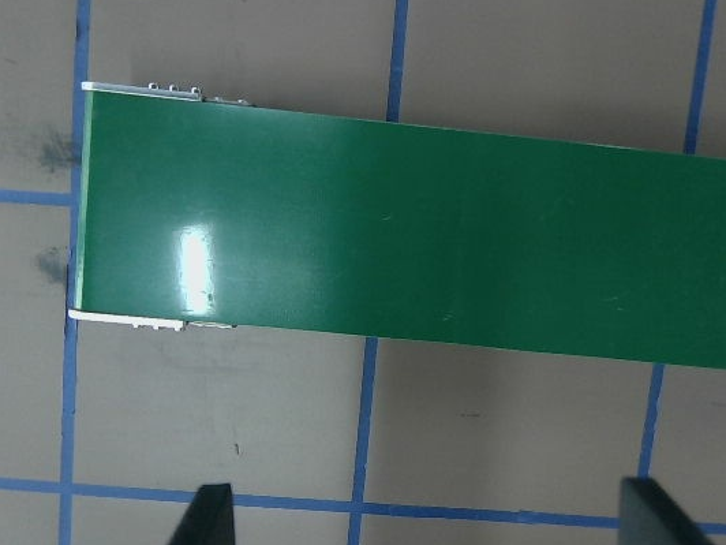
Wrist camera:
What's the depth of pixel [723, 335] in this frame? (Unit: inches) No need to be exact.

Around 18 inches.

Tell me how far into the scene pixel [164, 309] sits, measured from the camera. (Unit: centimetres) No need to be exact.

Around 44 centimetres.

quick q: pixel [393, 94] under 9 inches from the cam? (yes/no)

No.

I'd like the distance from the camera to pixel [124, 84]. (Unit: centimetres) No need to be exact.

Around 49 centimetres.

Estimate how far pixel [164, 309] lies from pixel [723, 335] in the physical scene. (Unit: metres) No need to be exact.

Around 0.40 metres.

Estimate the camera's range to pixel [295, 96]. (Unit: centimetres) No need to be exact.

Around 49 centimetres.

